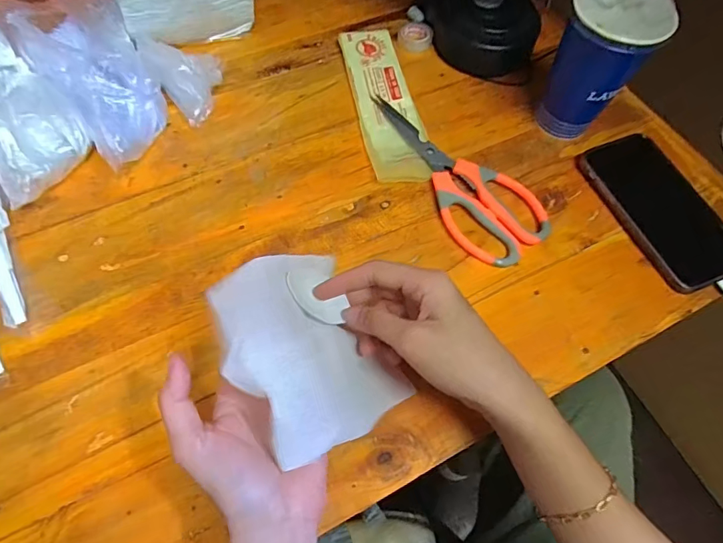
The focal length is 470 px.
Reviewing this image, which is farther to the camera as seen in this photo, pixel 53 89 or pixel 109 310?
pixel 53 89

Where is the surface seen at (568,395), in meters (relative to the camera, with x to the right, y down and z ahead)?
(0.253, 0.151, 0.571)

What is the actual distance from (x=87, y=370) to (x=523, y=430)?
29.2 cm

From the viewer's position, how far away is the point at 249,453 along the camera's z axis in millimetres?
256

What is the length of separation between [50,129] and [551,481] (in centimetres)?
44.2

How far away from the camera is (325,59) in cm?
48.4

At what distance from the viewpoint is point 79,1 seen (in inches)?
16.97

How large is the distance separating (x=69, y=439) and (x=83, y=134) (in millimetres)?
247

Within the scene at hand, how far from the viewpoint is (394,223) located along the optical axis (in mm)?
400

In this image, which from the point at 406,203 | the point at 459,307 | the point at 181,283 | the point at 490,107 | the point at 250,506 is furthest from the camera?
the point at 490,107

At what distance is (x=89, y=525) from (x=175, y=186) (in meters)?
0.26

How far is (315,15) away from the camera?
1.708 feet

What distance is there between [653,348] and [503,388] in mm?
884

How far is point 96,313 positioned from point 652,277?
0.44m

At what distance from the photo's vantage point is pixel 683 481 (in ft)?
3.16

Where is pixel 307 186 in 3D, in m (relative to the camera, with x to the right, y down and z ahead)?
(-0.048, -0.075, 0.411)

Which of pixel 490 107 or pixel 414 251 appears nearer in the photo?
pixel 414 251

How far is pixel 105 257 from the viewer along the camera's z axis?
1.210 feet

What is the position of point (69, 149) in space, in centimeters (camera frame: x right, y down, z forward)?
(-24.2, -10.1, 38.6)

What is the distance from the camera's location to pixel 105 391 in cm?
32.2

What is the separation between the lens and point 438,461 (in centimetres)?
31.5

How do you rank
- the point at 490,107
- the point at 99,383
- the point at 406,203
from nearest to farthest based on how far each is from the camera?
1. the point at 99,383
2. the point at 406,203
3. the point at 490,107

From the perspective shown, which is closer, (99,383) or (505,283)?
(99,383)
